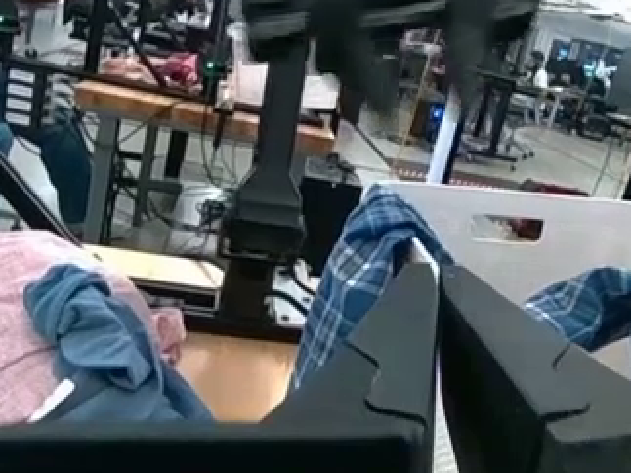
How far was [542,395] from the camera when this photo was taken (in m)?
0.063

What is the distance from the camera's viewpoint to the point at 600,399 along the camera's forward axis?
2.43 inches

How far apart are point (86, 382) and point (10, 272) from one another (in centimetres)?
14.6

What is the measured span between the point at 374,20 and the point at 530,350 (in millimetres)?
302

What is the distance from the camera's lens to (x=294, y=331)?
723 mm

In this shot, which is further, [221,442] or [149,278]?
[149,278]

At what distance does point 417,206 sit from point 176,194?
2671 mm

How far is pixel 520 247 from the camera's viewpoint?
63.4cm

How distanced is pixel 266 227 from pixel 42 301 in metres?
0.235

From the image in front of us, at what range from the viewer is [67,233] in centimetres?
67.8

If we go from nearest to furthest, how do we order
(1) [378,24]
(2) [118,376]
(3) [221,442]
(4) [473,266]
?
(3) [221,442]
(1) [378,24]
(2) [118,376]
(4) [473,266]

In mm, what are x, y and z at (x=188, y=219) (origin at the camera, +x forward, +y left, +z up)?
(3061, 592, 84)

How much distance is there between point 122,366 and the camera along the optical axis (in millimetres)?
481

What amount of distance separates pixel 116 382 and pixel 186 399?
62mm

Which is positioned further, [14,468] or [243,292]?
[243,292]

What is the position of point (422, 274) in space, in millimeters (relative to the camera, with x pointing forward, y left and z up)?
(100, -17, -6)

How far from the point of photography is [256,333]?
2.369 ft

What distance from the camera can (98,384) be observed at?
1.579 feet

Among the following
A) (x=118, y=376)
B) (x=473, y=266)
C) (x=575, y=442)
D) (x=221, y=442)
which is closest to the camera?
(x=221, y=442)

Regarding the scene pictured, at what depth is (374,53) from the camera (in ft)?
1.129

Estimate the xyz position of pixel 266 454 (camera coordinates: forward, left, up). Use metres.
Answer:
(0.035, 0.002, -0.012)

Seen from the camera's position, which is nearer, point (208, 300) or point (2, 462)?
point (2, 462)

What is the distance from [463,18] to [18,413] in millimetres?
400
